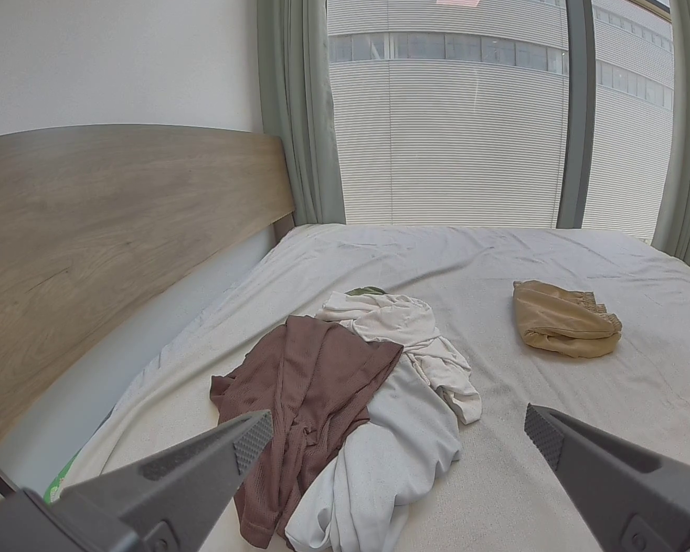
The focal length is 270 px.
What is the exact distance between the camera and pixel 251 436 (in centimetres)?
8.3

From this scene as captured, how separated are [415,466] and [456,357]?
0.22m

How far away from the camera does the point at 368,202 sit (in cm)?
149.3

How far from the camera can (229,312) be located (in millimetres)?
670

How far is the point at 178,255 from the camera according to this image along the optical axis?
658mm

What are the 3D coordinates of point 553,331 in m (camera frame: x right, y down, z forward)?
(0.405, 0.112, 0.429)

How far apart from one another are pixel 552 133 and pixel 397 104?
0.92 meters

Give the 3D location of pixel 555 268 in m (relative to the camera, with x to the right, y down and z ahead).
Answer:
(0.705, -0.025, 0.745)

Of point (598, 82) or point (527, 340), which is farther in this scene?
point (598, 82)

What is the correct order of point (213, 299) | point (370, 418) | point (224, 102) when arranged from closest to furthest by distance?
point (370, 418) < point (213, 299) < point (224, 102)

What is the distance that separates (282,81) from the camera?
115.0cm

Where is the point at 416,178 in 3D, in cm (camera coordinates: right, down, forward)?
(38.0, -54.1, 140.6)

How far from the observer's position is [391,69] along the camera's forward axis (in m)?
1.21

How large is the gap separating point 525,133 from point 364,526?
1752 millimetres

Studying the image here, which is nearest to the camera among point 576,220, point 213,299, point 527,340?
point 527,340

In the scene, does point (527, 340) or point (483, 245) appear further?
point (483, 245)

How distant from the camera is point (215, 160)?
0.81 meters

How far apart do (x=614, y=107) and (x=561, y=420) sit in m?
1.97

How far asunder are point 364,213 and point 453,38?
1106 mm

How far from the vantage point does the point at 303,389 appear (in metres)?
0.38

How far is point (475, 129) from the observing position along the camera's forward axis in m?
1.25

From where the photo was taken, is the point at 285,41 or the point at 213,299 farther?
the point at 285,41

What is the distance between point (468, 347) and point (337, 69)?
4.907ft
